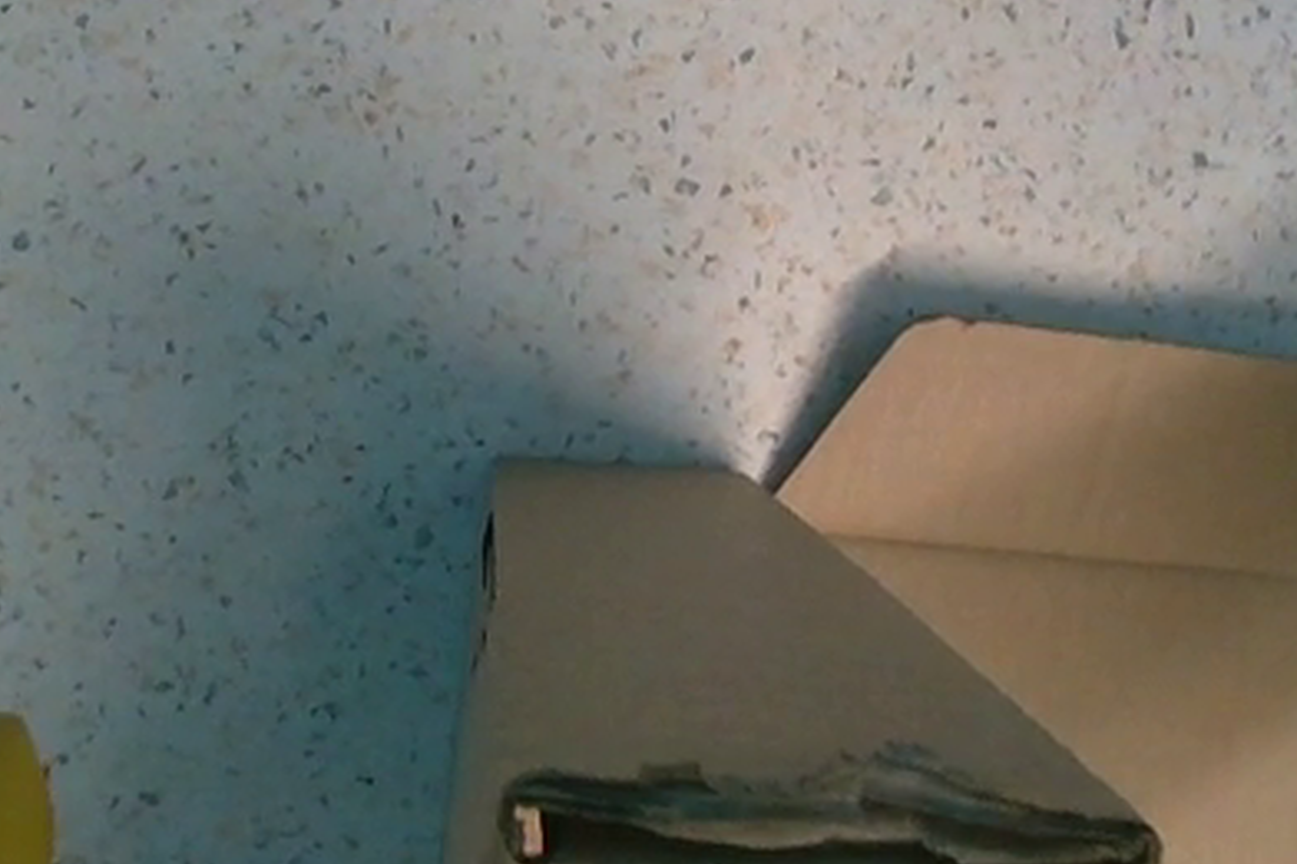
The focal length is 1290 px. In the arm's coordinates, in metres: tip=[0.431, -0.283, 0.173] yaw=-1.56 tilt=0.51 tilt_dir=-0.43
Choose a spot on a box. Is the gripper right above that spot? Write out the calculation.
Box: pixel (799, 842)
Spot straight below the gripper: (669, 787)
Offset right in the picture ~ 0.010 m
Offset up in the picture ~ -0.005 m
Picture right, in the arm's axes = (cos(yaw), sin(yaw)) = (cos(-1.56), sin(-1.56)) = (0.011, -1.000)
Picture up, in the arm's axes = (-sin(yaw), cos(yaw)) = (1.000, 0.011)
Move = offset right * picture right + offset up * picture up = 0.010 * (0.011, -1.000) + (-0.005) * (1.000, 0.011) = (-0.005, -0.010) m
New position = tip + move = (0.431, -0.283) + (-0.005, -0.010) = (0.426, -0.293) m
Distance to move = sqrt((-0.005)**2 + (-0.010)**2) = 0.011 m
Lined up (within 0.02 m)? 0.011 < 0.02, so yes
